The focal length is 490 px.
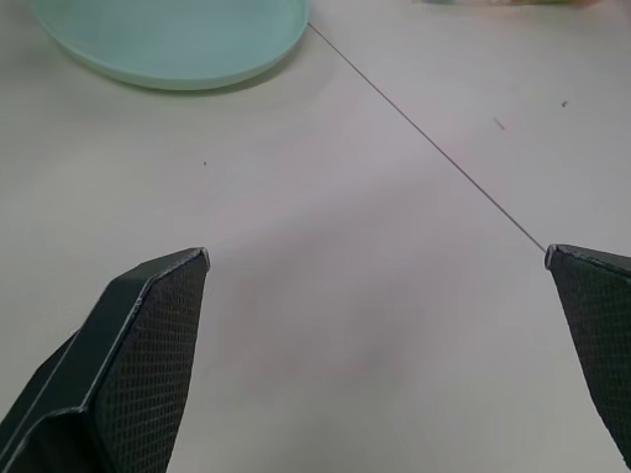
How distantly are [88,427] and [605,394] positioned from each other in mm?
81

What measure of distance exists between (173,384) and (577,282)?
7.6 centimetres

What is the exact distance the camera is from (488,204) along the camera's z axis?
13.59 inches

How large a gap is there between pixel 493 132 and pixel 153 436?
38.0 cm

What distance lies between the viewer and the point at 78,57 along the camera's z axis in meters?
0.308

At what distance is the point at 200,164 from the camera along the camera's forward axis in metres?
0.298

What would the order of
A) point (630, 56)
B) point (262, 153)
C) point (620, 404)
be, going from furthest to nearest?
point (630, 56) → point (262, 153) → point (620, 404)

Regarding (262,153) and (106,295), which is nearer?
(106,295)

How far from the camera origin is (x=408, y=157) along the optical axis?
0.352m

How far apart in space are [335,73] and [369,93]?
32 millimetres

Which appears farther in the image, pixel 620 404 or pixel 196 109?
pixel 196 109

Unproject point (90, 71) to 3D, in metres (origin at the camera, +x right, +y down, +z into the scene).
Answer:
(-0.148, -0.109, 0.316)

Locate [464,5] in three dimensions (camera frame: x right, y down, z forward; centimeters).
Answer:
(14.7, -22.8, 47.8)

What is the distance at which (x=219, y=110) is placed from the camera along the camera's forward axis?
1.068 ft

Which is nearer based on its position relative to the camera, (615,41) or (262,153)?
(262,153)

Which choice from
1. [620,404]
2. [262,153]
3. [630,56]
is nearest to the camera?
[620,404]

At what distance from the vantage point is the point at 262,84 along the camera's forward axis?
0.351m

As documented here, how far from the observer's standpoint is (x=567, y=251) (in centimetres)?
9.5

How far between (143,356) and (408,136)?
32.3 cm

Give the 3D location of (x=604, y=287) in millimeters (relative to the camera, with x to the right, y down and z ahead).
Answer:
(49, 9, 83)

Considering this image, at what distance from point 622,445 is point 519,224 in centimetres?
28.0

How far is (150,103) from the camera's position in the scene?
0.314 metres

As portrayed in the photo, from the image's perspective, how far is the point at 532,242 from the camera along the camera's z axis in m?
0.331
